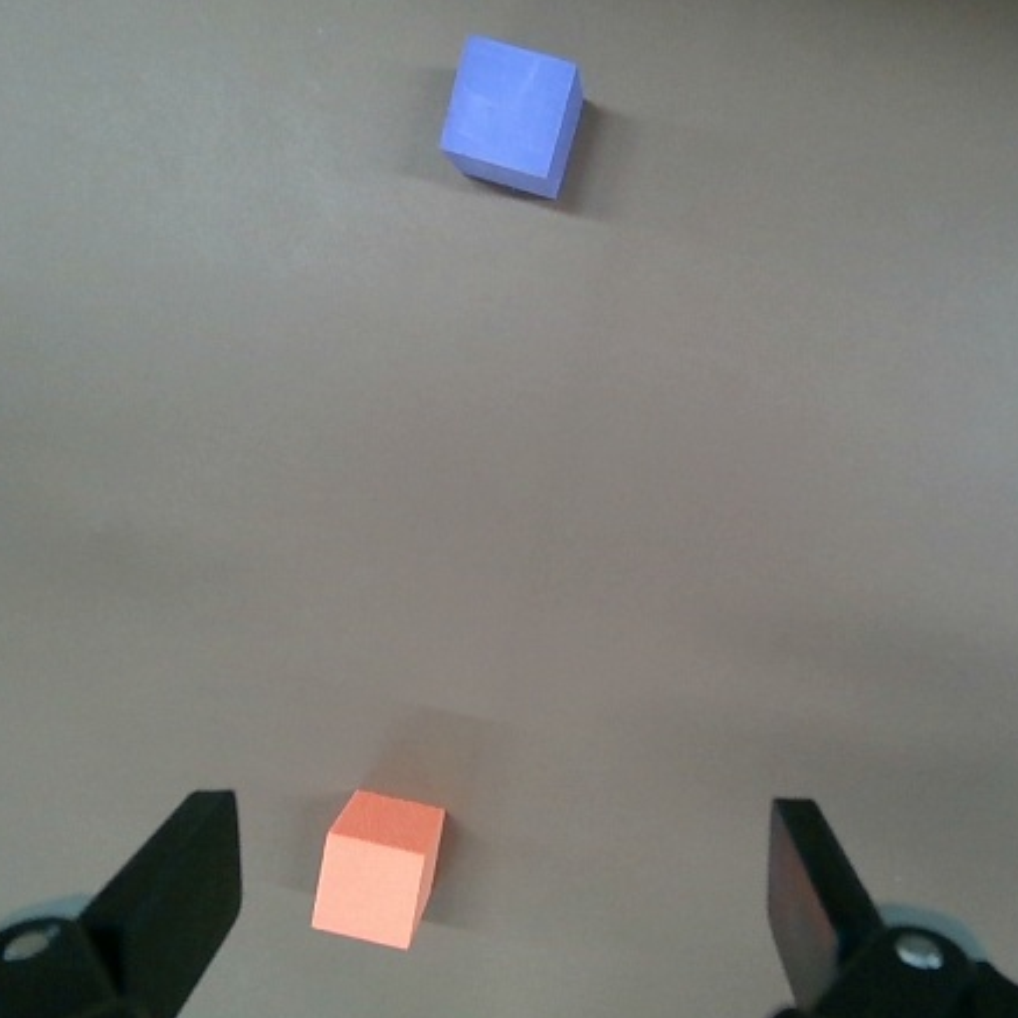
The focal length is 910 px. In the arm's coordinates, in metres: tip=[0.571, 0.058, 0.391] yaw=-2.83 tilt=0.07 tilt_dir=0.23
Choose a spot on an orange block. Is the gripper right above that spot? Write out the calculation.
Orange block: pixel (383, 842)
Spot straight below the gripper: (592, 512)
Gap right in the picture ~ -0.125 m
Gap up in the picture ~ -0.192 m
Picture right, in the arm's axes = (cos(yaw), sin(yaw)) = (cos(-2.83), sin(-2.83)) = (-0.952, -0.307)
Picture up, in the arm's axes = (-sin(yaw), cos(yaw)) = (0.307, -0.952)
Move = gap right * picture right + gap up * picture up = -0.125 * (-0.952, -0.307) + (-0.192) * (0.307, -0.952) = (0.060, 0.221) m
Target = tip + move = (0.571, 0.058) + (0.060, 0.221) = (0.631, 0.279) m
Length of the move = sqrt(0.060**2 + 0.221**2) = 0.229 m
Lined up (within 0.02 m)? 0.229 >= 0.02, so no
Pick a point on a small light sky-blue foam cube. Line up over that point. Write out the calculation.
Small light sky-blue foam cube: pixel (515, 96)
Spot straight below the gripper: (592, 512)
Gap right in the picture ~ -0.036 m
Gap up in the picture ~ 0.227 m
Picture right, in the arm's axes = (cos(yaw), sin(yaw)) = (cos(-2.83), sin(-2.83)) = (-0.952, -0.307)
Picture up, in the arm's axes = (-sin(yaw), cos(yaw)) = (0.307, -0.952)
Move = gap right * picture right + gap up * picture up = -0.036 * (-0.952, -0.307) + 0.227 * (0.307, -0.952) = (0.104, -0.205) m
Target = tip + move = (0.571, 0.058) + (0.104, -0.205) = (0.675, -0.147) m
Length of the move = sqrt(0.104**2 + (-0.205)**2) = 0.230 m
Lined up already (within 0.02 m)? 0.230 >= 0.02, so no
